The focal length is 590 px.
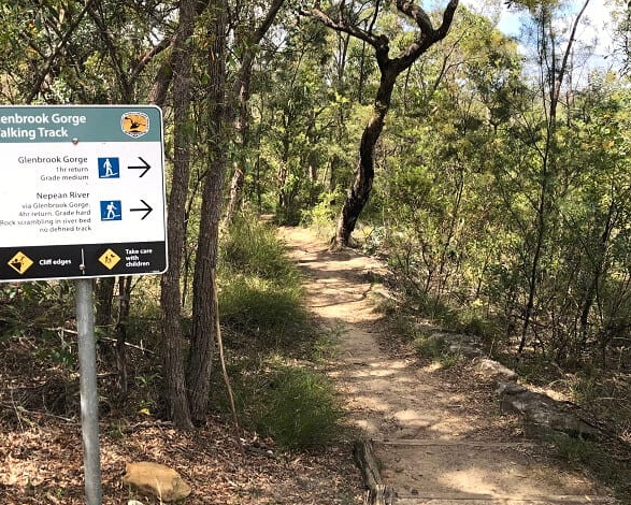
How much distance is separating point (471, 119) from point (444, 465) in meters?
6.11

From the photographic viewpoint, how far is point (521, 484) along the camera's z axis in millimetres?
4384

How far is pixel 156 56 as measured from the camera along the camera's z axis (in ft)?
16.0

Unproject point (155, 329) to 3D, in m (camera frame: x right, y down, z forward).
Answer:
(-1.43, 0.69, 5.24)

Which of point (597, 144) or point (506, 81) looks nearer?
point (597, 144)

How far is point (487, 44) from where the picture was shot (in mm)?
16564

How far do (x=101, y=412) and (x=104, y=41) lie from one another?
2.71m

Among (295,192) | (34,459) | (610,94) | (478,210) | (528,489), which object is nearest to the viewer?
(34,459)

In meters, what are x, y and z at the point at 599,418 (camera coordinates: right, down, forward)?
(2.63, 1.54, 5.58)

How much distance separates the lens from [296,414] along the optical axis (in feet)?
16.1

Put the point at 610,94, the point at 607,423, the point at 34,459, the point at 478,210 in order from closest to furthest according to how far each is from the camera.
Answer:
the point at 34,459
the point at 607,423
the point at 478,210
the point at 610,94

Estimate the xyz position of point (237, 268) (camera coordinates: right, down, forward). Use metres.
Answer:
(-1.24, 0.25, 9.35)

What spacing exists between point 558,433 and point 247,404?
8.70 feet

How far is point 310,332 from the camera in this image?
776 cm

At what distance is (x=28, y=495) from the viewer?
10.2 feet

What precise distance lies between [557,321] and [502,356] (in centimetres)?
78

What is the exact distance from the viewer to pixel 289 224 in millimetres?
17495

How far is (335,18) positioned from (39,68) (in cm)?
866

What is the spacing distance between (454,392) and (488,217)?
9.47ft

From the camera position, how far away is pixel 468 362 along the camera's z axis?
7037mm

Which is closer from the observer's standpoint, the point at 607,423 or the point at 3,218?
the point at 3,218

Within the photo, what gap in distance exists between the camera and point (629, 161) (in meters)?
5.97

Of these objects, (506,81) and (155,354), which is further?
(506,81)
